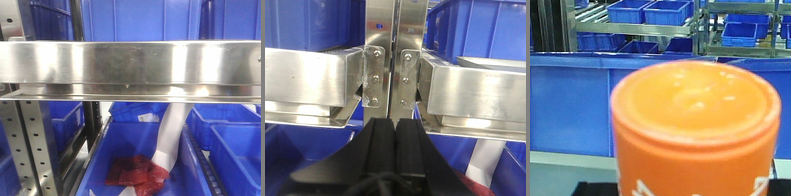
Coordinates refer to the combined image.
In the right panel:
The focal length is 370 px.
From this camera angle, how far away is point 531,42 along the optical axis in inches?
44.91

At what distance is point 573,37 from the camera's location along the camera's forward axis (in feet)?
3.784

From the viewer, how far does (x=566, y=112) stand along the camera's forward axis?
58.6 cm

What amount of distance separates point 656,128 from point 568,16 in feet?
3.686

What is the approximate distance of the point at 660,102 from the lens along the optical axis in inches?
3.59

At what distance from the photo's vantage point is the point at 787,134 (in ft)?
2.097

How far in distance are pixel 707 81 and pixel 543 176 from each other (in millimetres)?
475

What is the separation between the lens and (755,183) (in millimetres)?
88

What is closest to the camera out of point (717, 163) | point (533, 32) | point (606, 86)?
point (717, 163)

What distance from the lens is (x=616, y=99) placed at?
0.093m

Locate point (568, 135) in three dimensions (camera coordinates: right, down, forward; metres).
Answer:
(-0.143, 0.059, 0.592)

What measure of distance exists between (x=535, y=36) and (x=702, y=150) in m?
1.068

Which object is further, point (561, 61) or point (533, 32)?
point (533, 32)

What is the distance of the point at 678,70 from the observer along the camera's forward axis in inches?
4.17

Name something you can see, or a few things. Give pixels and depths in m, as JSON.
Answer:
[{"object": "orange capacitor", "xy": [695, 184], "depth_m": 0.082}]

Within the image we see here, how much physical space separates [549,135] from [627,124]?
1.779 feet

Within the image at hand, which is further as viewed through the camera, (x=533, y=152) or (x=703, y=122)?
(x=533, y=152)

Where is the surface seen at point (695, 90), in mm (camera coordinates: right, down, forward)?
(9, -2, 96)
